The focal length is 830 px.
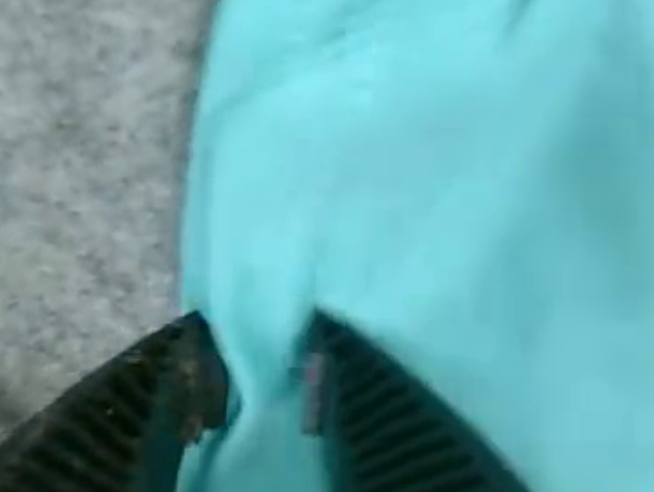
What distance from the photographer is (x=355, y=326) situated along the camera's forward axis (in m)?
0.13

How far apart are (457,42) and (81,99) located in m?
0.05

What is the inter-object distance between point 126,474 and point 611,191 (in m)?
0.08

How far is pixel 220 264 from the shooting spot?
4.88 inches

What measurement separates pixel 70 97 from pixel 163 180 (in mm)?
18

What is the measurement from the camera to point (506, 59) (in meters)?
0.12

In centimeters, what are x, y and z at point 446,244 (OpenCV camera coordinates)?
(1.8, 0.0, 12.9)

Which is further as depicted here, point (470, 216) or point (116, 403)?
point (470, 216)

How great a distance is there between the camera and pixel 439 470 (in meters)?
0.10

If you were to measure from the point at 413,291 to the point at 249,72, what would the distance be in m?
0.04

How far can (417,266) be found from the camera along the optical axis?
0.425ft

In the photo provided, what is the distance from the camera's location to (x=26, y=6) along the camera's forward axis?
0.11m

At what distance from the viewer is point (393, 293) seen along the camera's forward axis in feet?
0.43

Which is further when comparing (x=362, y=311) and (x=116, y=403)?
(x=362, y=311)

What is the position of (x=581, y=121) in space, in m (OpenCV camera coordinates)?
(0.037, -0.018, 0.123)

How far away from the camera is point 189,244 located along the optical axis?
0.12m

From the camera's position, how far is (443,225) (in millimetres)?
128

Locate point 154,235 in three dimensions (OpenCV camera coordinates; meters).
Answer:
(-0.027, -0.002, 0.128)

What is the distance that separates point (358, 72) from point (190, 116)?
0.082 ft
